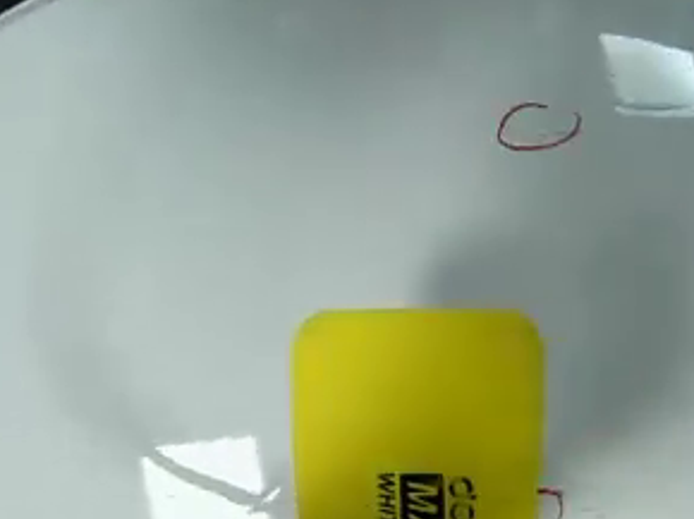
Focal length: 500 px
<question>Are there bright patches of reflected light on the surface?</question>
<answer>Yes, bright reflections show on the glossy surface.</answer>
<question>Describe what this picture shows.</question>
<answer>A yellow whiteboard eraser with black lettering is seen against a glossy white surface that has red marker marks and bright reflections on it.</answer>
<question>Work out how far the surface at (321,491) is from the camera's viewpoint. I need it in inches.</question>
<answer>3.3</answer>
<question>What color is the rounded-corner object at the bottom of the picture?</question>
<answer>Bright yellow</answer>
